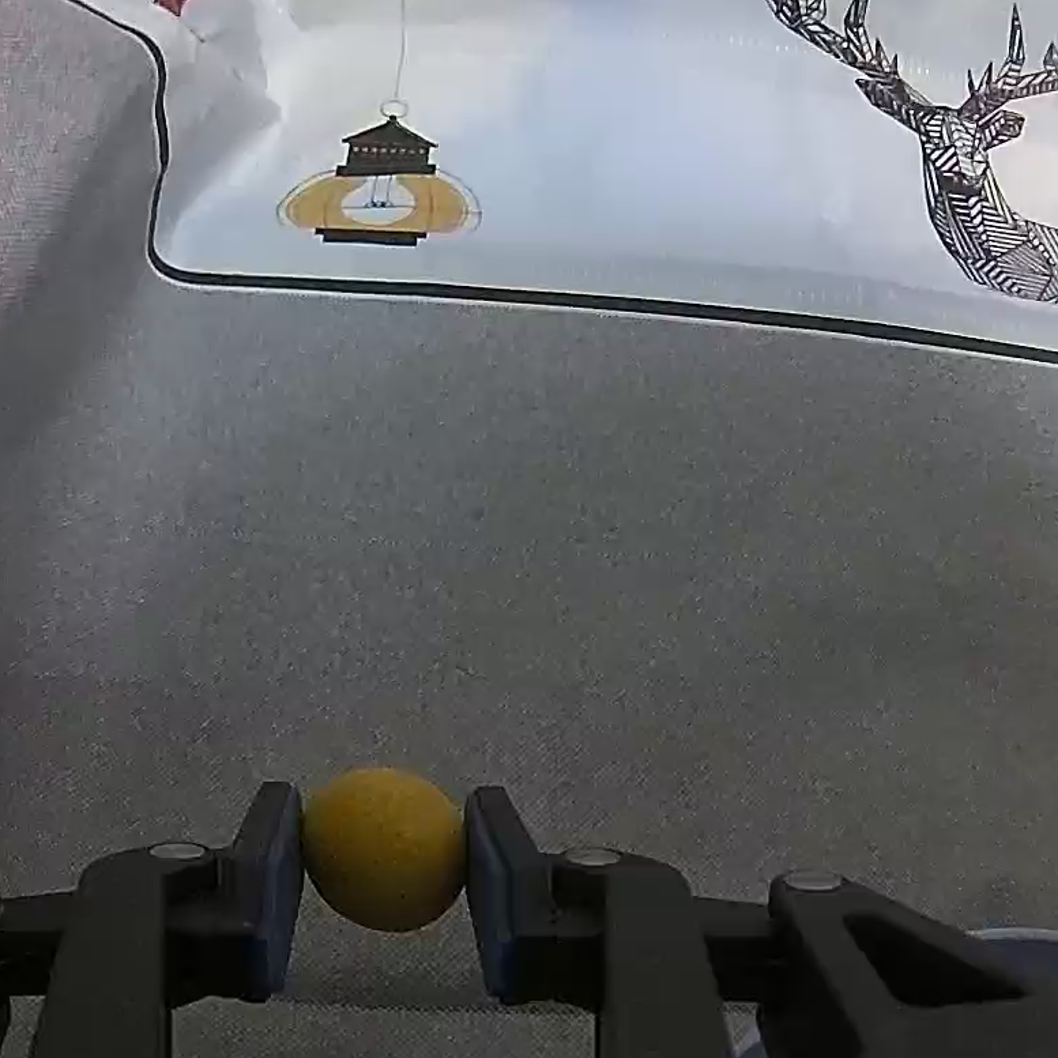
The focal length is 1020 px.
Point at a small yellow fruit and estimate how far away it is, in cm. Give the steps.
Location: (384, 836)
Endpoints: (383, 768), (383, 930)
Size in the image = 930 − 768 = 162 px
True size ≈ 2.2 cm
Distance from the camera = focal length × true size / size in the image = 1020 × 2.2 / 162 = 13.9 cm
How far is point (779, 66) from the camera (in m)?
0.349
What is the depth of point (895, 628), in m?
0.239
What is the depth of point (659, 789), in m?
0.218
